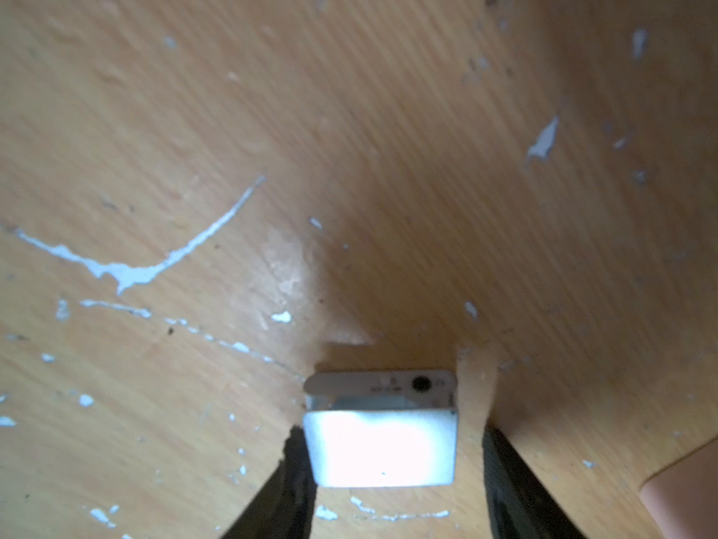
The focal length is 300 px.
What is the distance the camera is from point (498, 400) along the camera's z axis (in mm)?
82

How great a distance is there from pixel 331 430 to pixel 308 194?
5.5cm

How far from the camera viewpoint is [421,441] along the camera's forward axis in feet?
0.25

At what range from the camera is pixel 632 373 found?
74 millimetres

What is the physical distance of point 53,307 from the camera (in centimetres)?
8.6

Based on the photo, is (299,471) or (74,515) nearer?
(299,471)

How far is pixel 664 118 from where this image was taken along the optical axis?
0.05 metres

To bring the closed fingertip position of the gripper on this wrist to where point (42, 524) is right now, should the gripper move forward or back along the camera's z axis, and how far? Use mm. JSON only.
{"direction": "forward", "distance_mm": 35}

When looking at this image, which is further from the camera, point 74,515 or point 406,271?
point 74,515

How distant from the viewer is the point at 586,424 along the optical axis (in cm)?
8.3

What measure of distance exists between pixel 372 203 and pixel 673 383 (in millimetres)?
95

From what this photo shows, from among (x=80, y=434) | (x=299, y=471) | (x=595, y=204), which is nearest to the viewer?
(x=595, y=204)

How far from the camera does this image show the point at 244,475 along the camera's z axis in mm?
107

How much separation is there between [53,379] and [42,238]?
4.3cm

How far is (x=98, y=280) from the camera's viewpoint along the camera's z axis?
8.1 centimetres

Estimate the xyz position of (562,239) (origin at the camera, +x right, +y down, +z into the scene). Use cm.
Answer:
(4.5, -0.6, 6.2)

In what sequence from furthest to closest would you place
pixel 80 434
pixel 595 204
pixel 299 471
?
pixel 80 434
pixel 299 471
pixel 595 204

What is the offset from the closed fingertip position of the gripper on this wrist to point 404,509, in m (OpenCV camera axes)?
(0.005, 0.030, 0.014)

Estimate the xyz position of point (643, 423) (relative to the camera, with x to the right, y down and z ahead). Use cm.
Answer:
(8.6, 4.3, 8.0)

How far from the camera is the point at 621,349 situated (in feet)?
0.23

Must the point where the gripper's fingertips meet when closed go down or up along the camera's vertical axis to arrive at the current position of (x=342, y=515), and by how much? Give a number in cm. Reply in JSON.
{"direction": "down", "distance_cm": 3.3}

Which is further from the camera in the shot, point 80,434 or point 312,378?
point 80,434

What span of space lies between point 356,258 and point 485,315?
0.04 m

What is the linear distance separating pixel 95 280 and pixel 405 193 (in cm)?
7.7

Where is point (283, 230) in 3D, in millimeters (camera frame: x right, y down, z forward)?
(-16, -8, 70)

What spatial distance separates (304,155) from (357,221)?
1.6cm

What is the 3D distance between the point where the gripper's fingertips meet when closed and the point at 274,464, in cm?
4.1
